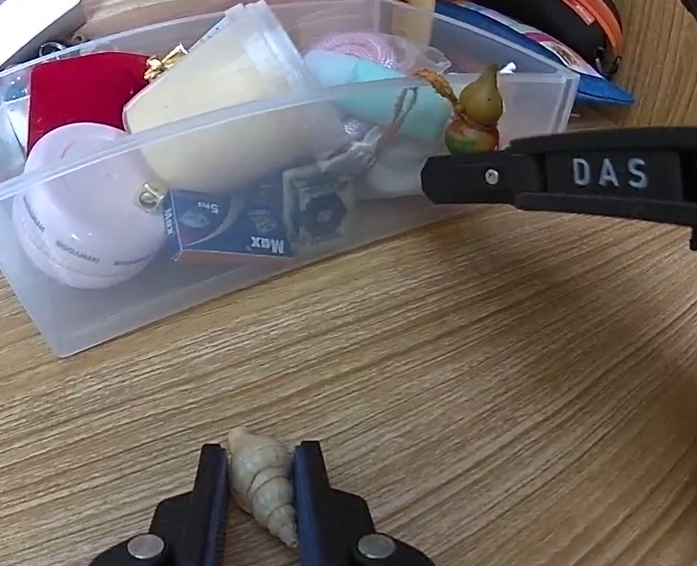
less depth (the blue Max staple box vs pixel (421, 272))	the blue Max staple box
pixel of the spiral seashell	(264, 484)
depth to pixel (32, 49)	21.9 cm
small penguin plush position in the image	not found
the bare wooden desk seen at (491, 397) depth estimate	15.2 cm
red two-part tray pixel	red two-part tray not found
